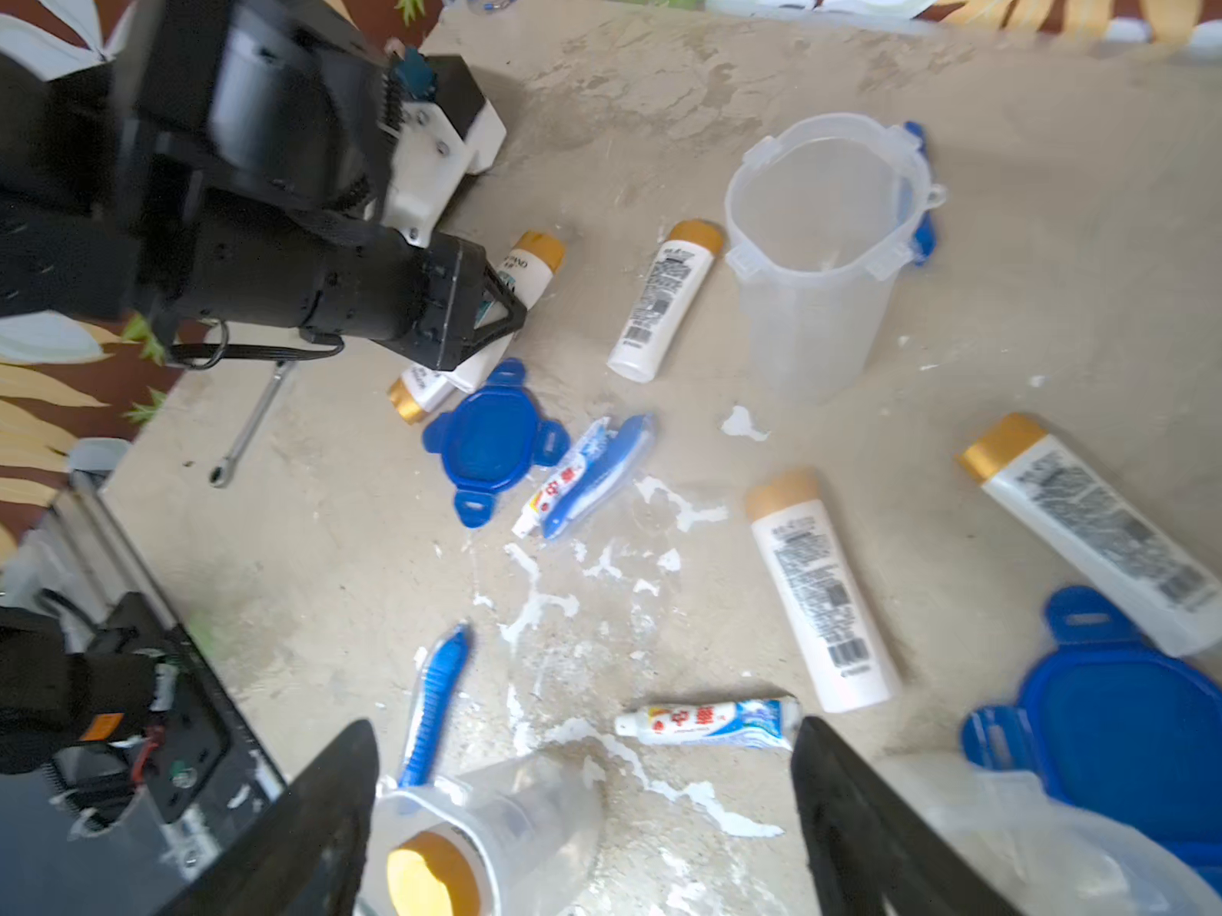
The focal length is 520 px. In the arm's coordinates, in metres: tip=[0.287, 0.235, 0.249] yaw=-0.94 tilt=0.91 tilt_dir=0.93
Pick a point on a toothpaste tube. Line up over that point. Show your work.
Toothpaste tube: pixel (708, 721)
Where the gripper would land: (721, 707)
Error right in the picture ≈ -0.008 m
Error up in the picture ≈ -0.007 m
Picture right, in the arm's axes = (cos(yaw), sin(yaw)) = (cos(-0.94), sin(-0.94)) = (0.590, -0.808)
Picture up, in the arm's axes = (-sin(yaw), cos(yaw)) = (0.808, 0.590)
Move = error right × picture right + error up × picture up = -0.008 × (0.590, -0.808) + (-0.007) × (0.808, 0.590) = (-0.010, 0.002) m
Goal = tip + move = (0.287, 0.235) + (-0.010, 0.002) = (0.277, 0.237) m
Length of the move = √((-0.010)² + 0.002²) = 0.010 m
Already lined up (within 0.02 m)? 0.010 < 0.02, so yes
